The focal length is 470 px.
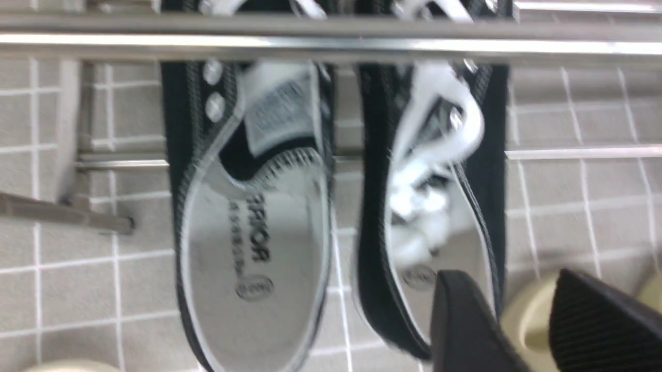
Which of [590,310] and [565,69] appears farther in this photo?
[565,69]

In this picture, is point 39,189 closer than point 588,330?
No

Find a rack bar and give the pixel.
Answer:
(331, 44)

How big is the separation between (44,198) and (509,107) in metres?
0.331

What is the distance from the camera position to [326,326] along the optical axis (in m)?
0.316

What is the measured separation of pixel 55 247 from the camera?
299 mm

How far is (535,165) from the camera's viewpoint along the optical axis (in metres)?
0.353

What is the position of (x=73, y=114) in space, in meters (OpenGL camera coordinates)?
(-0.172, 0.051, -0.311)

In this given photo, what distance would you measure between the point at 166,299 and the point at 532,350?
23.6 cm

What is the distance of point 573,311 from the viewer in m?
0.106

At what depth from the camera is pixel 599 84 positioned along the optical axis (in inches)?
14.47

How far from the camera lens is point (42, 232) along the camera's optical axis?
0.300 m

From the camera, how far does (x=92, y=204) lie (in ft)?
1.004

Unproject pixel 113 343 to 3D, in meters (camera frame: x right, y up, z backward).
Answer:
(-0.138, -0.096, -0.295)

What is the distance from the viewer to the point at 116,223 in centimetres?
28.9

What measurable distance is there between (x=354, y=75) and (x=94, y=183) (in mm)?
193

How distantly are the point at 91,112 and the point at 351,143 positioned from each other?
177 mm

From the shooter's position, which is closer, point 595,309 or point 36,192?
point 595,309
